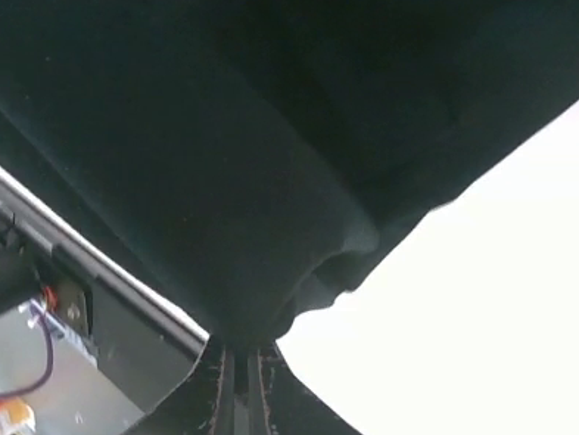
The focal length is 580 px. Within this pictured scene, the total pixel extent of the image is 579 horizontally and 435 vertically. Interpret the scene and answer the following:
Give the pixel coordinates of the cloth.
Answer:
(217, 131)

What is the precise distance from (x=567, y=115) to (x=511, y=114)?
21mm

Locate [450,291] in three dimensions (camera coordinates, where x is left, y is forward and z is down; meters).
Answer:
(-0.078, 0.285, 0.037)

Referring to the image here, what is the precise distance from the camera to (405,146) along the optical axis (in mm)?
238

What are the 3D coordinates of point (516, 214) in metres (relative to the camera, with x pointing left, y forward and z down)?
(-0.095, 0.250, -0.001)

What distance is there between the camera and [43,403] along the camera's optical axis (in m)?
0.80

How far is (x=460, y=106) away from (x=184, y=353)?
12.94 inches

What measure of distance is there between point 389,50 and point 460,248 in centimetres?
9.6

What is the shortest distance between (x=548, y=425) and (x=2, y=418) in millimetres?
802

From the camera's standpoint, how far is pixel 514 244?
0.26m

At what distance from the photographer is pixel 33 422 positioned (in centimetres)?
86.7

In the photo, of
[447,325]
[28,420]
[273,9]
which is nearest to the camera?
[273,9]

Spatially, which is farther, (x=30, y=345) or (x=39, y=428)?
(x=39, y=428)

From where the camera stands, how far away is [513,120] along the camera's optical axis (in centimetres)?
22.4

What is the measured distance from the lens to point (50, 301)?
1.943 feet

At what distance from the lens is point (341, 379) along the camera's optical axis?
361 millimetres

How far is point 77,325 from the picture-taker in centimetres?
58.2

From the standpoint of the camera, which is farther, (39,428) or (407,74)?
(39,428)
